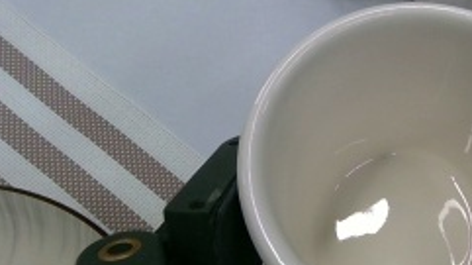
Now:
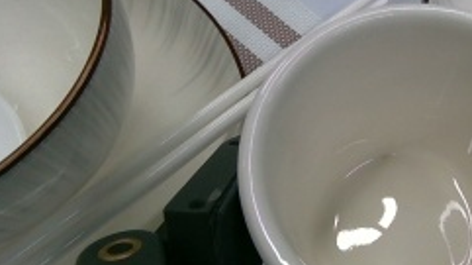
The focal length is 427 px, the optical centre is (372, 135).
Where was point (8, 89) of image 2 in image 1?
out of view
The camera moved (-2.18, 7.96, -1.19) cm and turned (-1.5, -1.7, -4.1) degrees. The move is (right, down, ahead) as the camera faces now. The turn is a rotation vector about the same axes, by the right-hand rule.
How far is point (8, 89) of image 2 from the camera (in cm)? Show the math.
In image 1: out of view, so can't triangulate
Depth by eye: about 15.7 cm
